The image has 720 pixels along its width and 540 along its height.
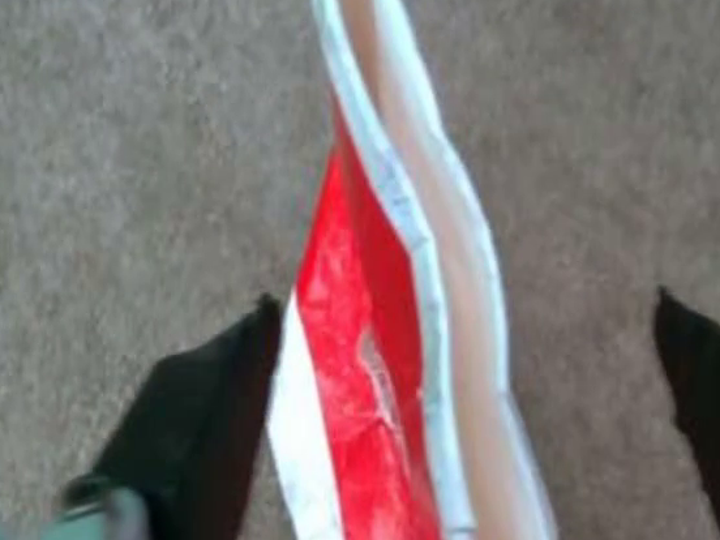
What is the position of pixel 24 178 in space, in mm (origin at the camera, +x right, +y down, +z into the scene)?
(-113, -23, 230)

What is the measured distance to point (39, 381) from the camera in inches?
8.43

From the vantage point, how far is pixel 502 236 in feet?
0.726

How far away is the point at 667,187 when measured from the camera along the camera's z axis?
0.736ft

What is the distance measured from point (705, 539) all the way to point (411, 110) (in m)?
0.151

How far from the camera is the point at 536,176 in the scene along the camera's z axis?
0.742 ft

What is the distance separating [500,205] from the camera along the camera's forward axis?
0.224 meters

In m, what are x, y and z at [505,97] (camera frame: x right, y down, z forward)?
(0.054, -0.047, 0.233)

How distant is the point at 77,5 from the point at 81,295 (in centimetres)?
8.1

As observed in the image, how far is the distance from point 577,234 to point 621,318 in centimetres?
2.7

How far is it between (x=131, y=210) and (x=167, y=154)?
1.9 centimetres

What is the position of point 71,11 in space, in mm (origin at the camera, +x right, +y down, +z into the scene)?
(-102, -69, 244)

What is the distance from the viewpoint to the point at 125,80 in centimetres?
23.8

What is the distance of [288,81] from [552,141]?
9.6 centimetres

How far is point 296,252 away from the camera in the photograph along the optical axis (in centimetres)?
22.1

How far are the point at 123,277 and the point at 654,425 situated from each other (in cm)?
18.3

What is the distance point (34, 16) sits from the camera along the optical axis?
0.244 metres

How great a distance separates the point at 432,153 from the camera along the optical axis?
0.132m
